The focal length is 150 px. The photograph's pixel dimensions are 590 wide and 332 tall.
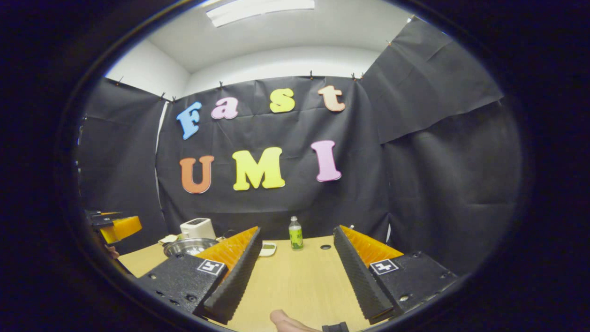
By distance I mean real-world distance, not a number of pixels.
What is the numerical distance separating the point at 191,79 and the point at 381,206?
239.9 cm

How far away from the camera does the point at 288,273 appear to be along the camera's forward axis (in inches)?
17.65

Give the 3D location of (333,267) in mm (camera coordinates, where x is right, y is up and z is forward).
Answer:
(151, -455, 450)

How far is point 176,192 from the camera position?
2.947 ft

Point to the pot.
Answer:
(188, 246)

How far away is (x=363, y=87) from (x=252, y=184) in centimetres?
131.3

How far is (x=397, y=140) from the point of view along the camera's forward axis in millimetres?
793

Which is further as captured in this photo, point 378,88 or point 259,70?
point 259,70

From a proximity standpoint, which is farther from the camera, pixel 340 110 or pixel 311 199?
pixel 340 110

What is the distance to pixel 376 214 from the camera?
3.000 feet

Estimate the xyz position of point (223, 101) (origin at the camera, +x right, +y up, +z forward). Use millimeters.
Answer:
(-623, 636, 1089)

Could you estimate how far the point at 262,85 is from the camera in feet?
3.745

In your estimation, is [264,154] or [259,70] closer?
[264,154]

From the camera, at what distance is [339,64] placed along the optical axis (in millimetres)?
1254

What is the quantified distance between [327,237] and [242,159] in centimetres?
82.4

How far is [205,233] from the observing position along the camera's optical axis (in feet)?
2.216

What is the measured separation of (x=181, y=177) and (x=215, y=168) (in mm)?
321

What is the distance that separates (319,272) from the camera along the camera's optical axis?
1.411 feet
